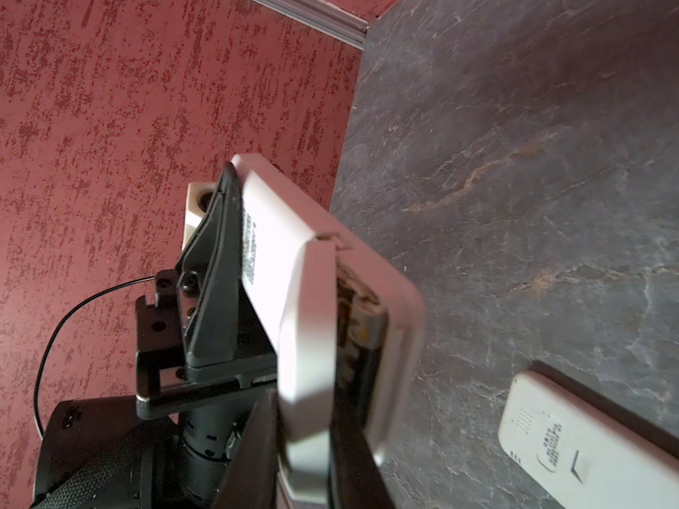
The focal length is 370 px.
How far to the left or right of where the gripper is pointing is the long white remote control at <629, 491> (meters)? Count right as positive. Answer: +0.17
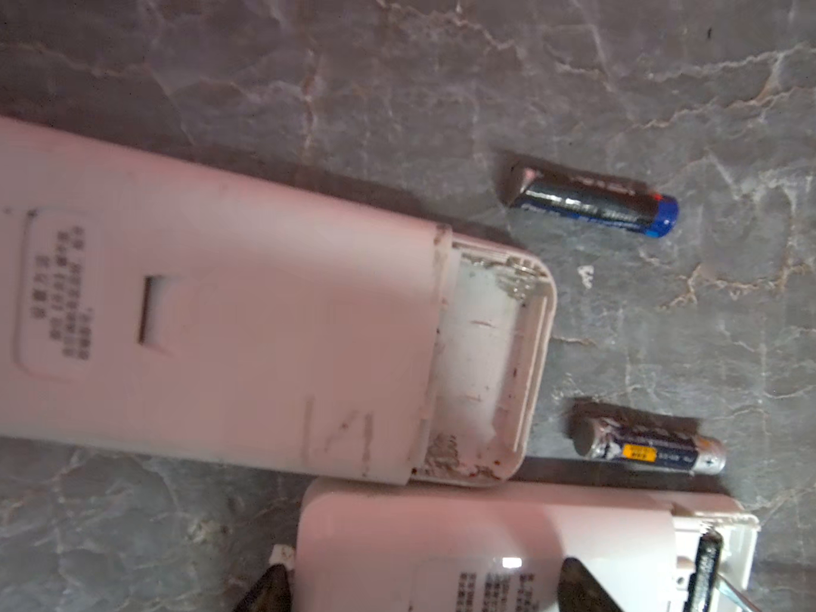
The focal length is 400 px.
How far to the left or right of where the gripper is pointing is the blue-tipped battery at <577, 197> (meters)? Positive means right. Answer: +0.04
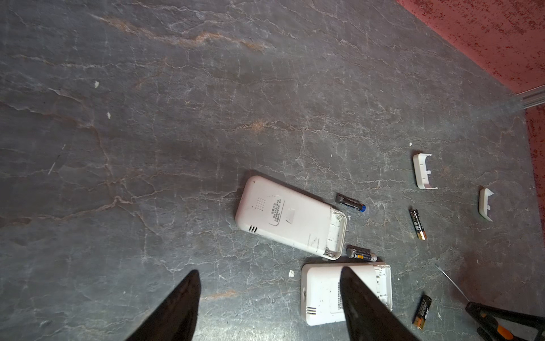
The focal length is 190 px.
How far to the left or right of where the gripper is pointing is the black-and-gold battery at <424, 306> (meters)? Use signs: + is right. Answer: +0.22
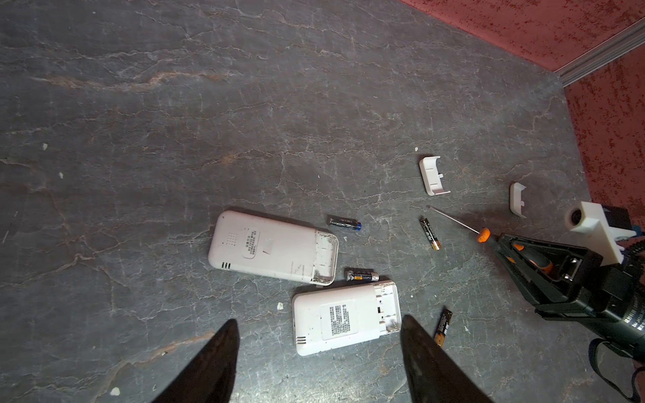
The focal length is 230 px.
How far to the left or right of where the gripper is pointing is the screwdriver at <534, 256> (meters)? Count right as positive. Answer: +0.27
